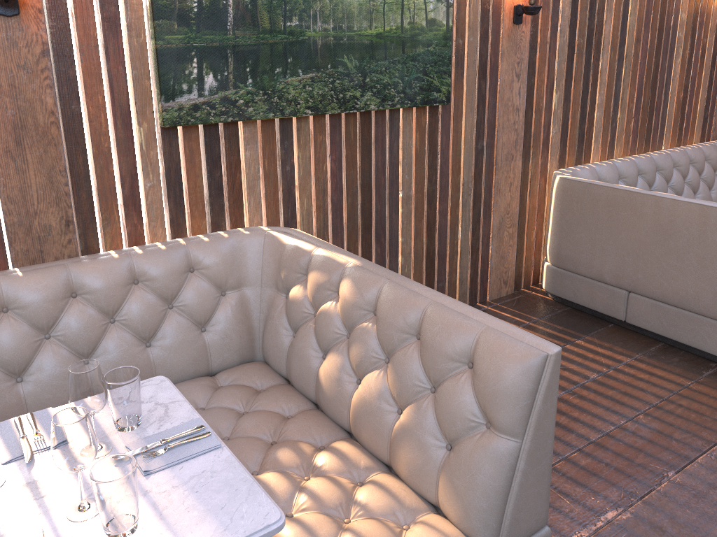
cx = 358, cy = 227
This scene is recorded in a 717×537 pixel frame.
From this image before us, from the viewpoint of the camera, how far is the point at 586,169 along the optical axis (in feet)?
13.9

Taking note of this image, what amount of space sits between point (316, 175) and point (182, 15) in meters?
1.02

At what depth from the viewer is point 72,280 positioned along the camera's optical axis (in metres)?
2.43

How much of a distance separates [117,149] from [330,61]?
1.08m

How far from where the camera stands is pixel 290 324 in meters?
2.63

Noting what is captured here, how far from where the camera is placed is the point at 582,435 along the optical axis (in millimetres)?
2742

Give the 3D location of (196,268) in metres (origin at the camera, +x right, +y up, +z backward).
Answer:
(-0.71, -0.18, -2.71)

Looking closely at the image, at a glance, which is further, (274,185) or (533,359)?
(274,185)

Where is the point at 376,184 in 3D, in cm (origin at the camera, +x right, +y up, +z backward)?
(10, 24, -343)

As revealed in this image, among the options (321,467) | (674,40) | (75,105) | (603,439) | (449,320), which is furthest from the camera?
(674,40)

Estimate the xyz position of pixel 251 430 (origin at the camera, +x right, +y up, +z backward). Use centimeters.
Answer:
(-39, -75, -229)

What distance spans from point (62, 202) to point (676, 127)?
4671mm

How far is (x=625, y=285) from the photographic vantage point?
3699 mm

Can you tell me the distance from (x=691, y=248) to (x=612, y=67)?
167 cm

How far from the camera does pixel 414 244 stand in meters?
3.70

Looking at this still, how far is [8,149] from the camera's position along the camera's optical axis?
236 centimetres

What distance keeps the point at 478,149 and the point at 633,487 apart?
2084 mm

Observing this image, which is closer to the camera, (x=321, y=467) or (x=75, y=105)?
(x=321, y=467)

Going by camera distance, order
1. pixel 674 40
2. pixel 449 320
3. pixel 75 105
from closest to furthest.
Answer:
pixel 449 320
pixel 75 105
pixel 674 40

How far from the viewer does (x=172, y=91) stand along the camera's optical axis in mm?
2609

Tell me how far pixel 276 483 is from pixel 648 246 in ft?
8.41

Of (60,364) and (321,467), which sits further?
(60,364)

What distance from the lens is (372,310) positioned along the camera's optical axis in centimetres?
226
